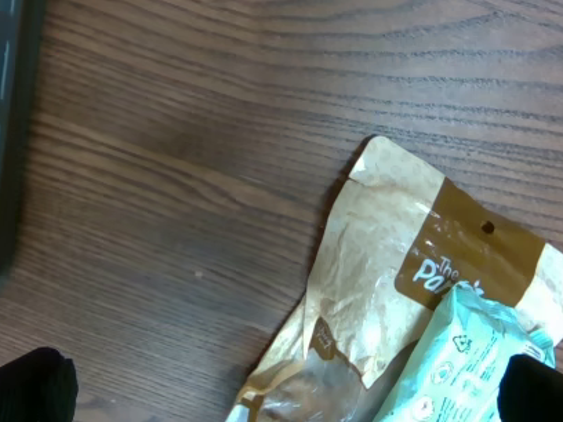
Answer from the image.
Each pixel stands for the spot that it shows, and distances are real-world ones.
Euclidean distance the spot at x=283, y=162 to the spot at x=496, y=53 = 12.1 cm.
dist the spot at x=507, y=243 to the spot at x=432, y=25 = 11.8 cm.
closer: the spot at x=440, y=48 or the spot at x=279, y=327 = The spot at x=440, y=48.
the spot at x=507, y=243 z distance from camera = 23.3 cm.
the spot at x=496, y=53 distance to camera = 22.6 cm.
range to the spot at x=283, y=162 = 24.3 cm.
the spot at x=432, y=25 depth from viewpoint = 22.4 cm.
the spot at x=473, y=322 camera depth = 21.0 cm.
